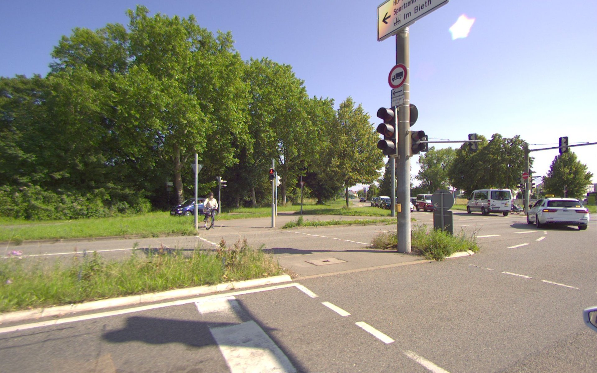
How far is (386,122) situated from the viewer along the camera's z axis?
7.46m

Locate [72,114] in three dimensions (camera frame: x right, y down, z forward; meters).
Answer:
(-14.63, -4.59, 19.61)

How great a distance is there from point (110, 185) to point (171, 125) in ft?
19.4

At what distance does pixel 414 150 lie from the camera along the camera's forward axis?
7.38m

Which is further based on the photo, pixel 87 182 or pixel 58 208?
pixel 87 182

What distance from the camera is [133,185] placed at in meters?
26.8

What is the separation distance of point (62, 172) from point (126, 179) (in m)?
5.17

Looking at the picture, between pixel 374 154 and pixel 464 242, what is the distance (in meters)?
19.7

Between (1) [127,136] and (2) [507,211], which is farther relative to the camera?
(2) [507,211]

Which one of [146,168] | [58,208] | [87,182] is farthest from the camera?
[146,168]

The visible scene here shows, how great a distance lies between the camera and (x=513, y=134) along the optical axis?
5848 cm

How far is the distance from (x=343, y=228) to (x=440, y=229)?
6.20 metres

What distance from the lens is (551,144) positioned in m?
27.4

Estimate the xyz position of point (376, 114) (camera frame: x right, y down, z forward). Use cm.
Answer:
(188, -178, 766)

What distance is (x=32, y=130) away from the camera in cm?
2011

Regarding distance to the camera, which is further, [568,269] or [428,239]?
[428,239]

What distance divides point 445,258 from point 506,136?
203ft

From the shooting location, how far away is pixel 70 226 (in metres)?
12.0

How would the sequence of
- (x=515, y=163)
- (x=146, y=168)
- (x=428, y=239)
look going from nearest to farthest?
(x=428, y=239) < (x=146, y=168) < (x=515, y=163)

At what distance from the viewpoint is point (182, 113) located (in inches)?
875

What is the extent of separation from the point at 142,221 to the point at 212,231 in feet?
11.0

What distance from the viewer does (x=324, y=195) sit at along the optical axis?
56694mm

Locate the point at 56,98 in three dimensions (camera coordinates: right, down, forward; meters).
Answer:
(-16.54, -5.85, 20.72)
